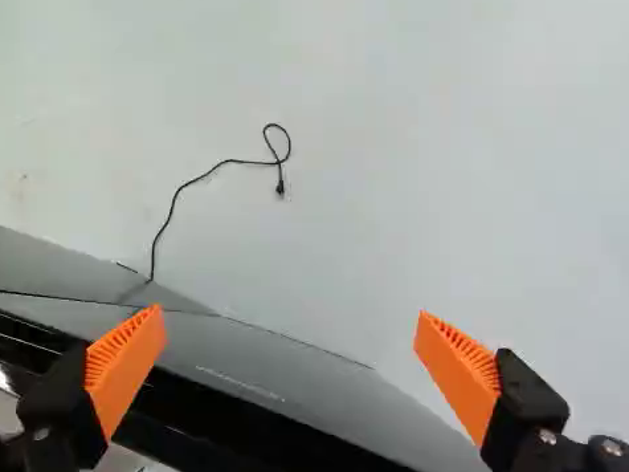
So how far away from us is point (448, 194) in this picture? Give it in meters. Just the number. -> 1.099
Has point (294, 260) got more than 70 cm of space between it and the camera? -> Yes
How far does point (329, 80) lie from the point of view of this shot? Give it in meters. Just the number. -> 1.232
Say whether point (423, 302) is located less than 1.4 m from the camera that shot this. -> Yes
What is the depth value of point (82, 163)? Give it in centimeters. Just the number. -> 113.4
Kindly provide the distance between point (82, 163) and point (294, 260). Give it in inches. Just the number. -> 34.6
